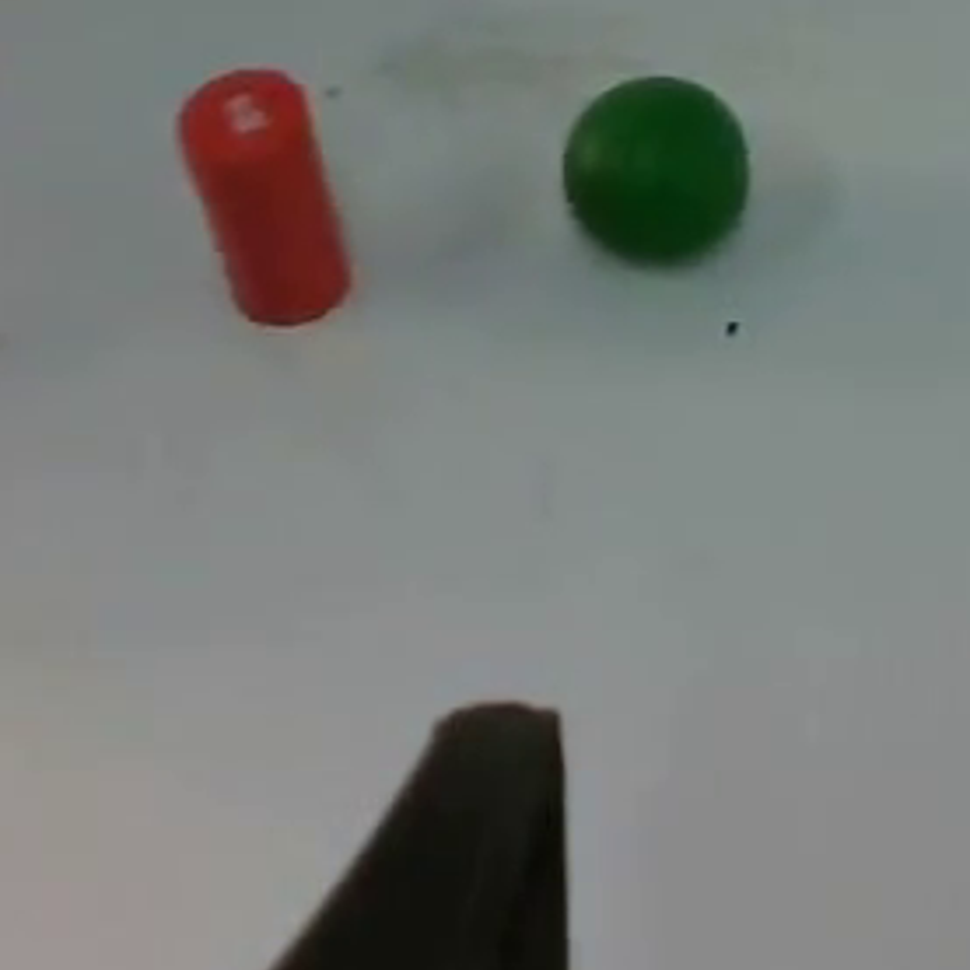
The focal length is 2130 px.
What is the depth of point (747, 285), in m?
0.51
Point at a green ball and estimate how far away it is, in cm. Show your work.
Pixel: (653, 148)
Endpoints: (565, 169), (747, 169)
Size in pixels = 747 - 565 = 182 px
True size ≈ 4.2 cm
Distance from the camera = focal length × true size / size in pixels = 2130 × 4.2 / 182 = 49.2 cm
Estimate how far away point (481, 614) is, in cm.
44.9
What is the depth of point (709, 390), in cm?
48.4
